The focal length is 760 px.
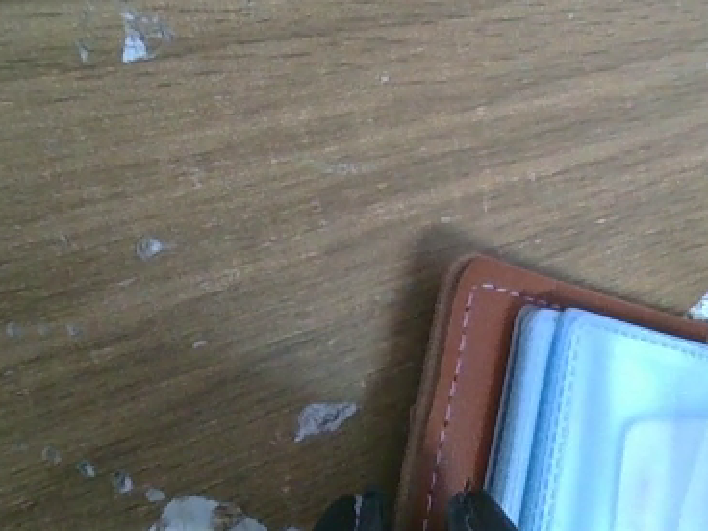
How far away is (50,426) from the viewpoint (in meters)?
0.08

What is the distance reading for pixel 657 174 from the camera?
4.79 inches

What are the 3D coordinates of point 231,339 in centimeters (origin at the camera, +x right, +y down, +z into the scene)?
(-1.4, 0.9, 8.9)

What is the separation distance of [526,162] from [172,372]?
0.06 meters

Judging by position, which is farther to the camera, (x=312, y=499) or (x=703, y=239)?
(x=703, y=239)

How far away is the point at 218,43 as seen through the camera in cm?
8.7

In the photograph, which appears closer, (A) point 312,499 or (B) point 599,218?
(A) point 312,499

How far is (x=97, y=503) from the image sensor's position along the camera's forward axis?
0.08 metres

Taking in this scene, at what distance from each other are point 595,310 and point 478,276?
0.079 ft

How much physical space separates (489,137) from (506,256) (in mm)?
17

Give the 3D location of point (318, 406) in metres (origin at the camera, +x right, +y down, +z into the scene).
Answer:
(-0.004, 0.018, 0.095)

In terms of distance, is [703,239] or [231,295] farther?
[703,239]

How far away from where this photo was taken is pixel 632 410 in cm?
10.6

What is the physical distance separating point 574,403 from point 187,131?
6.1 cm

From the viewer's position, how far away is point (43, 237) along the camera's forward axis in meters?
0.08

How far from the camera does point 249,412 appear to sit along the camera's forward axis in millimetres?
90

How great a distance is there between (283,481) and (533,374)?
35 mm

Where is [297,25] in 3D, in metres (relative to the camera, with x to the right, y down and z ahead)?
(-0.007, -0.029, 0.091)

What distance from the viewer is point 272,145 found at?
90 millimetres

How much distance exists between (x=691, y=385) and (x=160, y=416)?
0.08 m

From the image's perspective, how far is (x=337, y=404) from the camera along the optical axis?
0.10 metres
